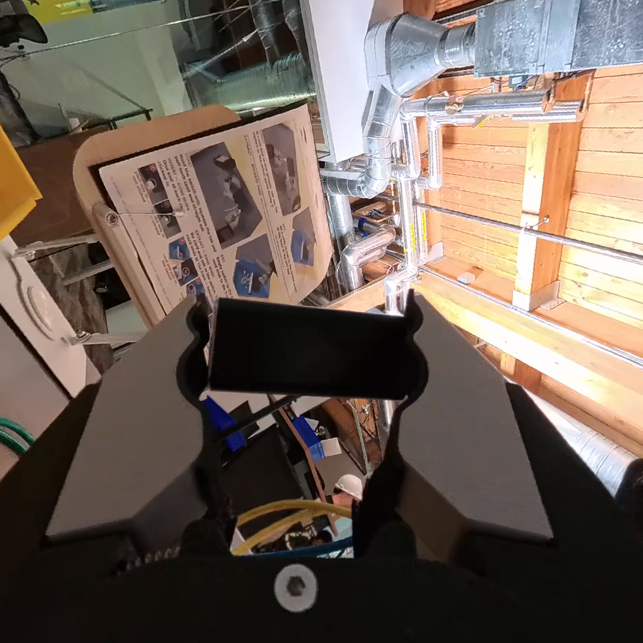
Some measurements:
[request] Which is nearest the camera out of the point at (258, 295) and the point at (339, 0)?
[reply] the point at (258, 295)
[request] Would the point at (331, 217) be farther from the viewpoint than the point at (573, 469)?
[reply] yes
[request] Compute the depth of the point at (411, 295) in camera coordinates. Measure in metres.
[reply] 0.13 m
[request] How far away does the point at (572, 235) sit from the point where this was shot, in metres?
[reply] 2.74 m
[request] The point at (411, 295) from the point at (339, 0), distance, in metres?
[reply] 3.22 m
[request] Not the pixel distance, the real one: how far is the point at (258, 295) from the point at (572, 235), in metres?
[reply] 2.90 m
[request] What is the distance between the camera and the point at (589, 150), in metres?
[reply] 2.41 m
[request] How distant is the point at (589, 150) from the point at (331, 217), in metres?
[reply] 2.23 m
